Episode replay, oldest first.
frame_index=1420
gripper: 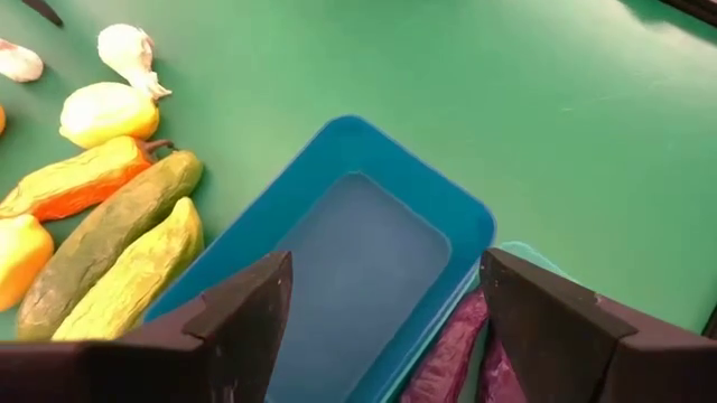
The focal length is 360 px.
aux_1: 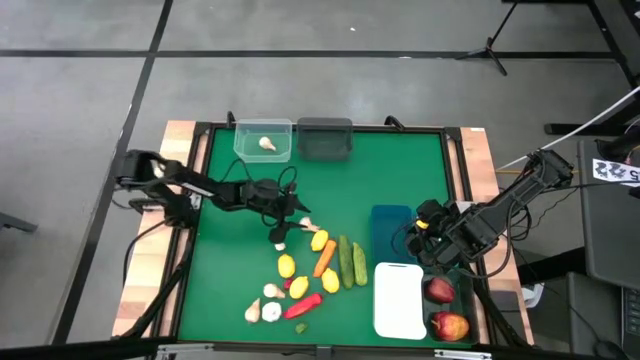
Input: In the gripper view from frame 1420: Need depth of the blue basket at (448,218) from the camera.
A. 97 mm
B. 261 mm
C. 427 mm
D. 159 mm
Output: B
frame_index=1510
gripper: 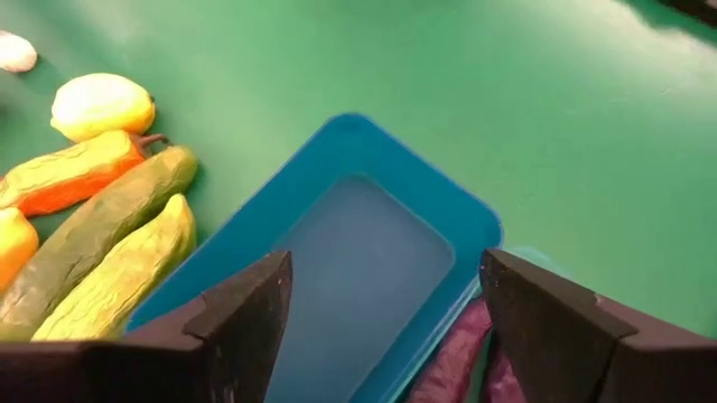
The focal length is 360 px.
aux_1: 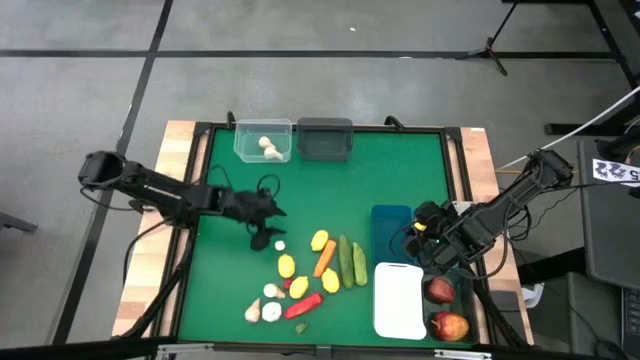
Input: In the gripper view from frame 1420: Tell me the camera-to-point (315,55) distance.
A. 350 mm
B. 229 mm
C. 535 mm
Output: A
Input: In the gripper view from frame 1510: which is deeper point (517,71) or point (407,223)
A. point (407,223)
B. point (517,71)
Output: B
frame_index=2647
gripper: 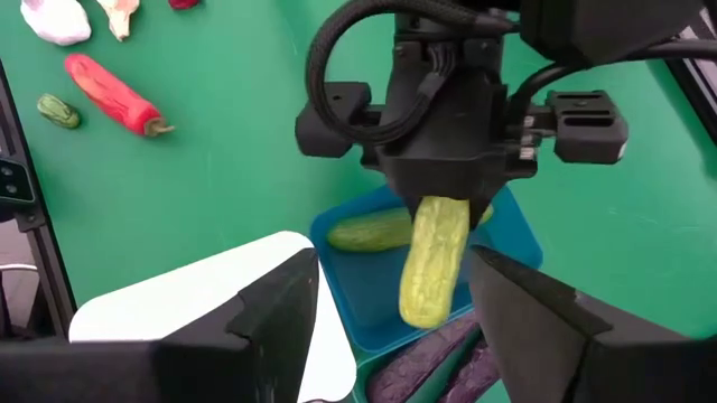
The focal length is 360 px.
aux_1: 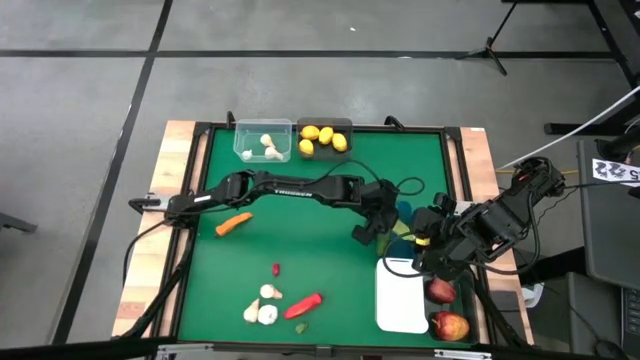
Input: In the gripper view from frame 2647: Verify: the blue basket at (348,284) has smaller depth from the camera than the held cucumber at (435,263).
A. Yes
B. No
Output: B
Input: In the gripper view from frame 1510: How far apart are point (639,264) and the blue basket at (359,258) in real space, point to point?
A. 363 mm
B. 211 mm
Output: B
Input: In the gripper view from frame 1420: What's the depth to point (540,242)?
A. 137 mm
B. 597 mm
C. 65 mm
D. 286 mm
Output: D
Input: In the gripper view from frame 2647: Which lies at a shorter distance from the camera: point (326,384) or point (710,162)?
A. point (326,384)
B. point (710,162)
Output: A
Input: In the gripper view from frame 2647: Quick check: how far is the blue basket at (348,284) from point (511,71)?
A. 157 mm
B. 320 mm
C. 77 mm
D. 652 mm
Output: B
